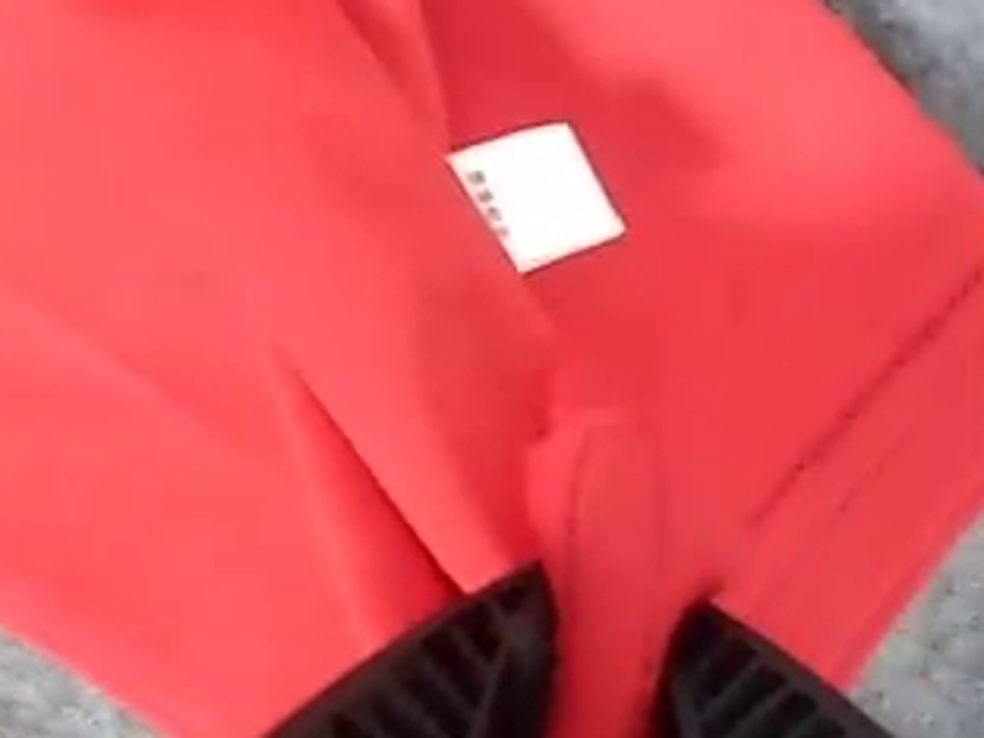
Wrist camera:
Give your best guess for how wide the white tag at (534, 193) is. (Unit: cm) Close to 1.5 cm.
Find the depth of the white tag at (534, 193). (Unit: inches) The depth is 7.1 in.
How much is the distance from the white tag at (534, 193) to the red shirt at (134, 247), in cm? Straight line: 5.2 cm.
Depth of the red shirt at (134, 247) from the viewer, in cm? I'd say 18.3 cm.
